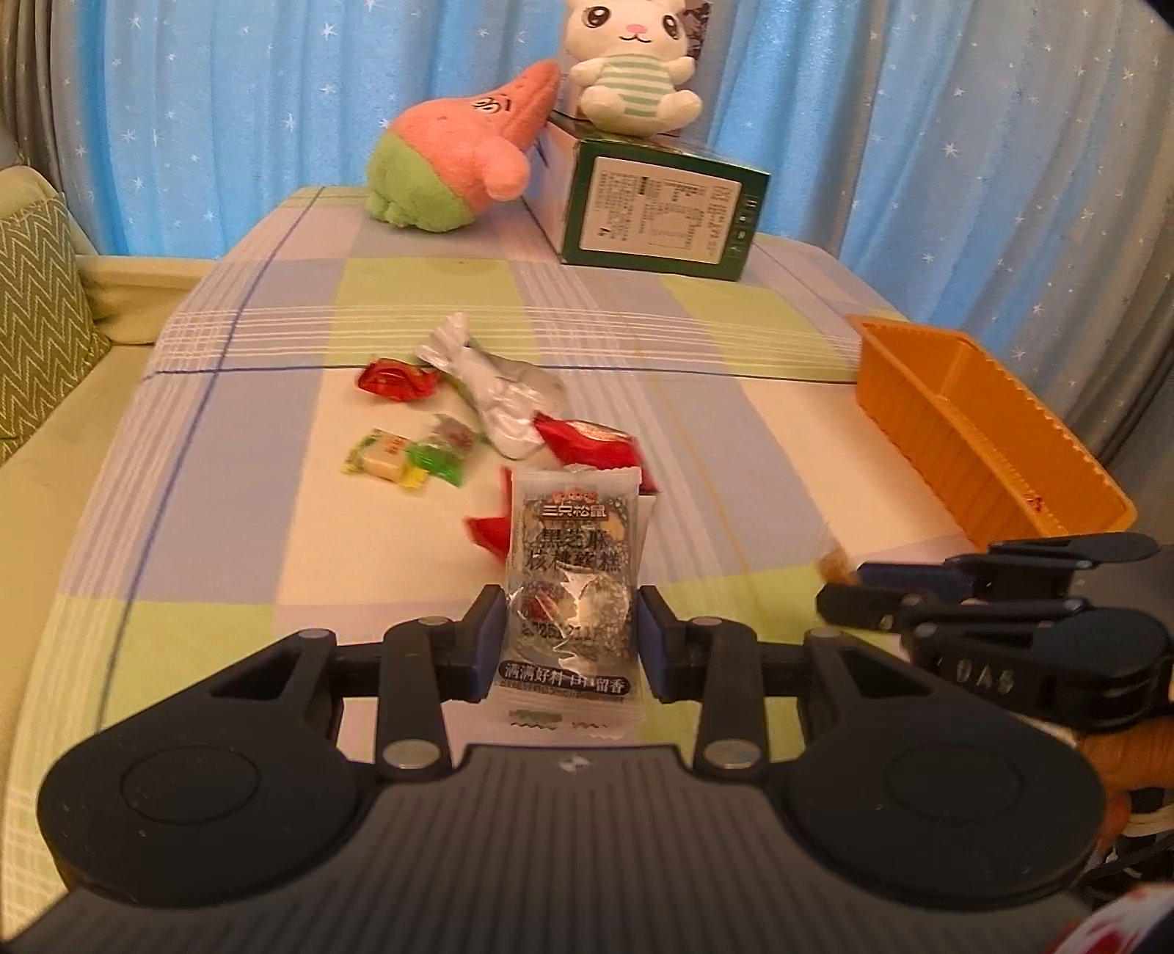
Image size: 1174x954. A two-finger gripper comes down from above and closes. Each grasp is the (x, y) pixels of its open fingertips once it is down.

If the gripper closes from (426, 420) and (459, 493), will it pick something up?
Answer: Yes

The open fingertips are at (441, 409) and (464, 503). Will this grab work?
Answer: Yes

